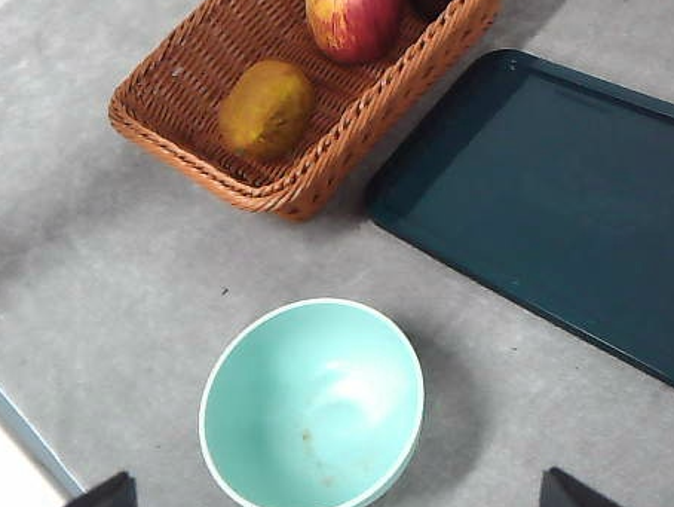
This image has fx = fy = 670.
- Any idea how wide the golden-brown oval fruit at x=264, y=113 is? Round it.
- about 6 centimetres
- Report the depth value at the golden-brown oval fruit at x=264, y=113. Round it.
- about 45 centimetres
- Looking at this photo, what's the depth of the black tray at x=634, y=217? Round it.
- about 39 centimetres
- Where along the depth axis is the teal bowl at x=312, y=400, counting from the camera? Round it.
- about 40 centimetres
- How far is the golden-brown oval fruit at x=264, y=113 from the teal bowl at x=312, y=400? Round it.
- about 20 centimetres
